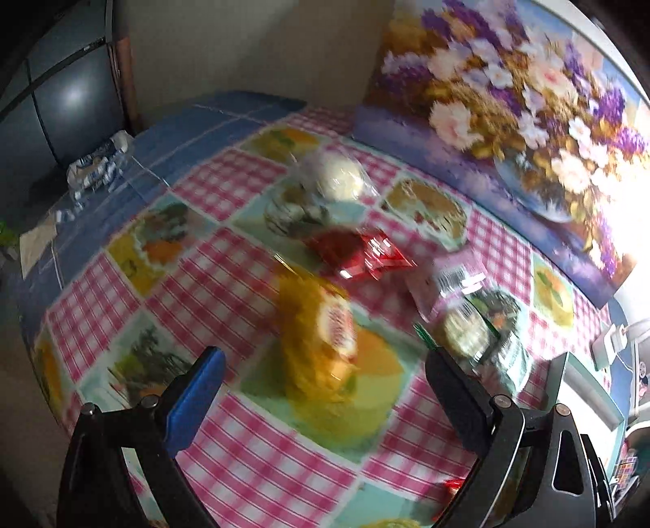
Input: Depth reading at the spot at (292, 483)? A rough figure will do.
Output: 0.14 m
Input: Depth reading at the spot at (490, 301)? A rough figure will do.
Output: 0.24 m
Input: Depth reading at the spot at (348, 94)? A rough figure will do.
Output: 0.42 m
